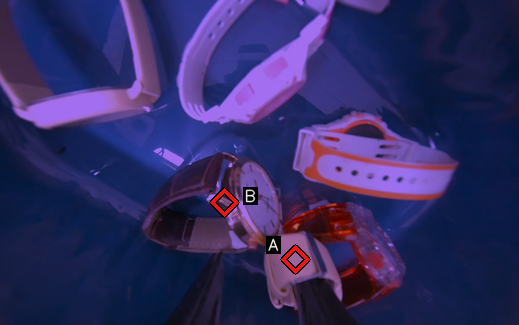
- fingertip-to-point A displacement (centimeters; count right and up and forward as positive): (1.4, 2.5, -1.6)
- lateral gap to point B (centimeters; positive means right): -1.3
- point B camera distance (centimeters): 7.2
